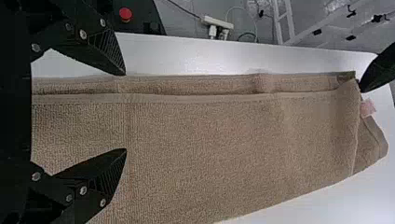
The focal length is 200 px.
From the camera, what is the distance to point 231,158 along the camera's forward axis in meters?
0.26

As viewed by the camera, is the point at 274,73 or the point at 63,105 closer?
the point at 63,105

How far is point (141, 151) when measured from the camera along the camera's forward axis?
0.724ft

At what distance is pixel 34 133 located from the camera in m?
0.19

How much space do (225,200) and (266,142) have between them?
97mm

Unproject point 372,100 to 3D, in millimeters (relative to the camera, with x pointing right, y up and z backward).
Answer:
(338, 21, -395)

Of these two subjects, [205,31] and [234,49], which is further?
[205,31]

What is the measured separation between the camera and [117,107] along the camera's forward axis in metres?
0.22

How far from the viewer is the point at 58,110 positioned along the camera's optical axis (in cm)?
19.7

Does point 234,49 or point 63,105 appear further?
point 234,49

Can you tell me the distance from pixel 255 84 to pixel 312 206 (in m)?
0.20

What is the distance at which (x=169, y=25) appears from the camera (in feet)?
3.72

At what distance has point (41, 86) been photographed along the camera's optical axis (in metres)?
0.20

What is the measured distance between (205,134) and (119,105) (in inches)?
4.13

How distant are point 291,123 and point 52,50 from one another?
316 mm

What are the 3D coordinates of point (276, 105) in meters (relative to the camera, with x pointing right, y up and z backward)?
(0.112, 0.008, -0.298)

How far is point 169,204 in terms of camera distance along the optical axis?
222mm
